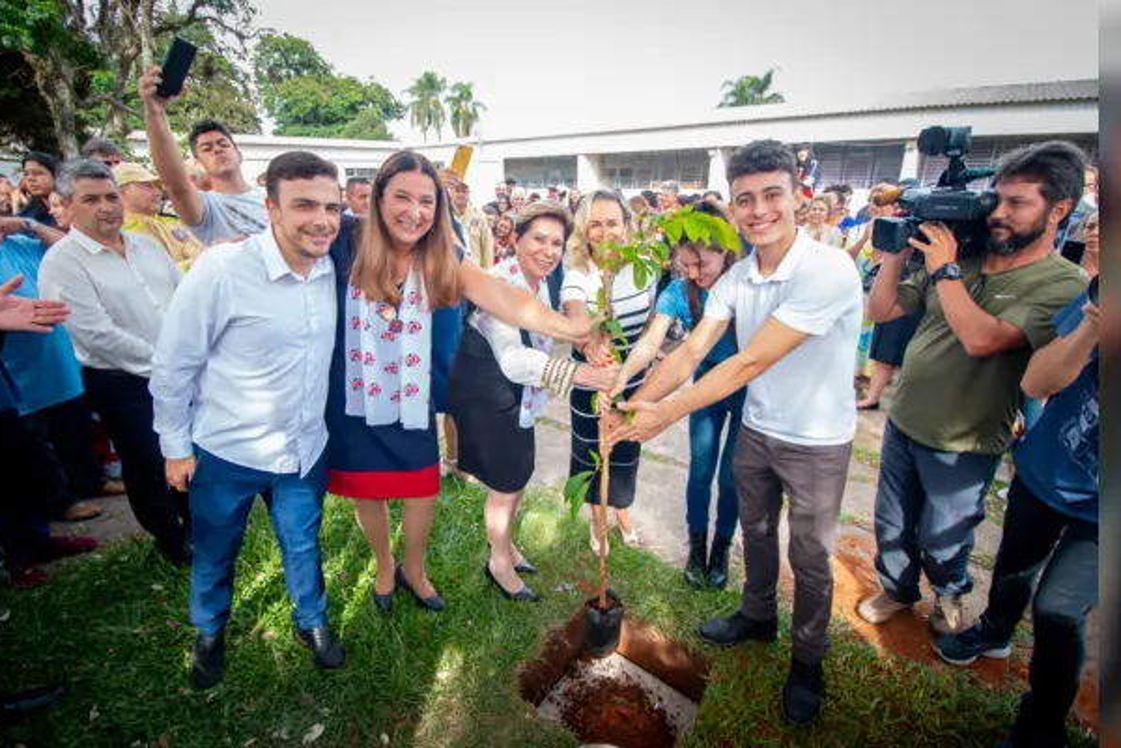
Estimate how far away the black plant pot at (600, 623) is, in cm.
249.4
